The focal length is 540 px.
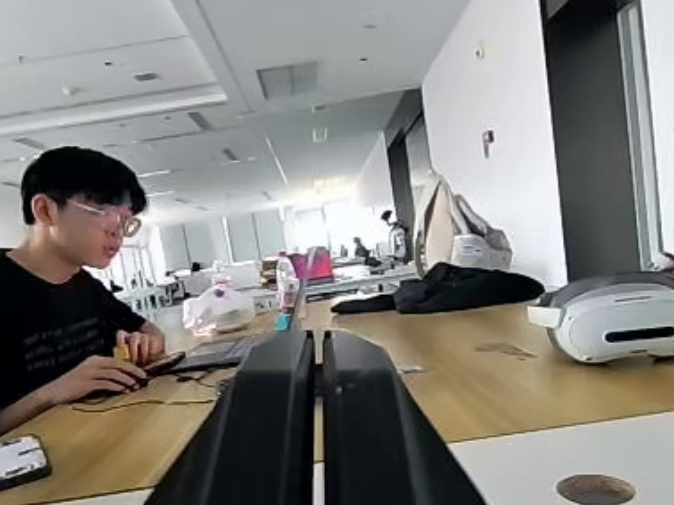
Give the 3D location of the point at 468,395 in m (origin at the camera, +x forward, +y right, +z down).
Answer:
(0.636, 0.159, 0.172)

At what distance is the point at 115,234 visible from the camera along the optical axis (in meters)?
1.108

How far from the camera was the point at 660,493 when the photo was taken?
35.4 cm

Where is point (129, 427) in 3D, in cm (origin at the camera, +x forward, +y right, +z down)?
(70.2, -28.0, 23.5)

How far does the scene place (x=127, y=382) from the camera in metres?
0.943

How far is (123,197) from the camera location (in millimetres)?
1117

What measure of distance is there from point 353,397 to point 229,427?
17 mm

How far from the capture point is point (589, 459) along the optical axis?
1.374 feet

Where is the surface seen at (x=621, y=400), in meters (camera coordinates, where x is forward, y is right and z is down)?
(0.543, 0.292, 0.152)

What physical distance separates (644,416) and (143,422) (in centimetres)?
59.9

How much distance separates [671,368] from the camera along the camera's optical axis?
0.630 m

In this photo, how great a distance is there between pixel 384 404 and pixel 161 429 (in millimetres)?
680

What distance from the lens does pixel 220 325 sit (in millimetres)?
1573

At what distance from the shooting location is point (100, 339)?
3.977ft

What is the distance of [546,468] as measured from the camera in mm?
415

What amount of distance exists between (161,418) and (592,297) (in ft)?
1.958

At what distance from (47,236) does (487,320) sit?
2.991ft
